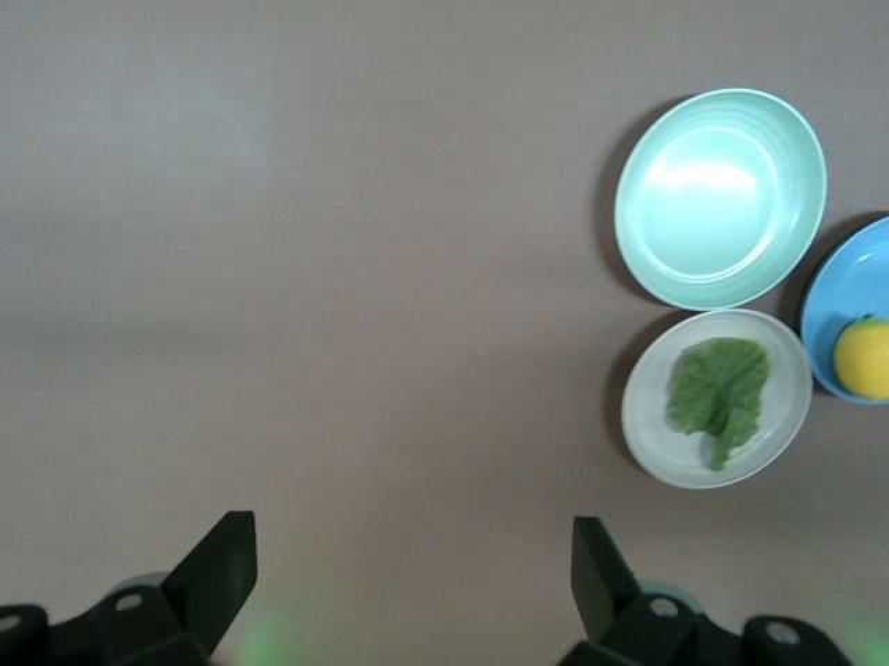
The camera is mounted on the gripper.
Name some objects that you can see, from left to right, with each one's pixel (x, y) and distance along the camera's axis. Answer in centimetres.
- white plate: [678, 459], 58.3 cm
- green lettuce leaf: [716, 389], 55.4 cm
- mint green plate: [724, 194], 50.8 cm
- blue plate: [852, 285], 54.0 cm

